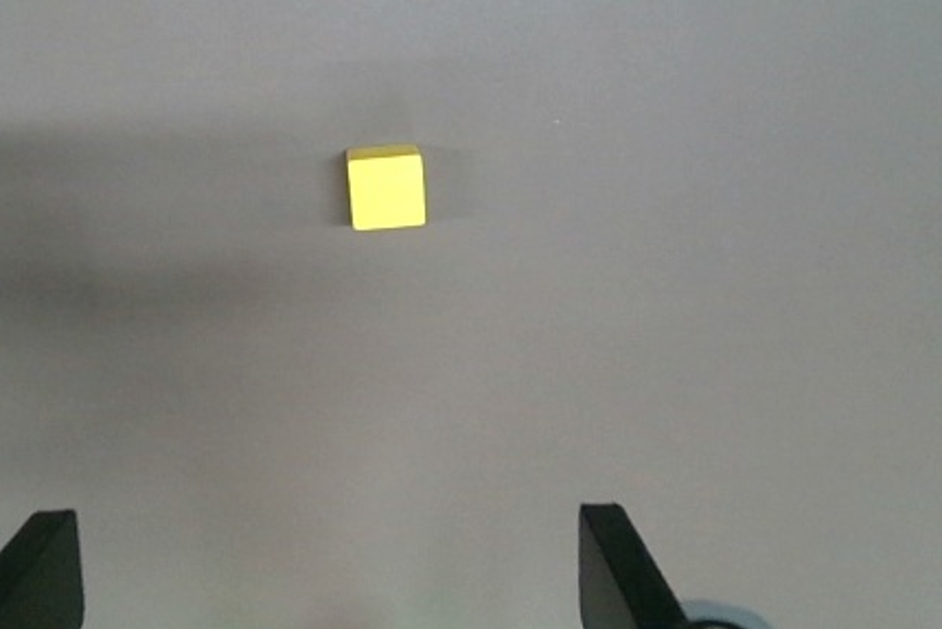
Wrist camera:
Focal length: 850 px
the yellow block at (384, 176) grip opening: 5 centimetres.
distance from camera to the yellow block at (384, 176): 57 centimetres.
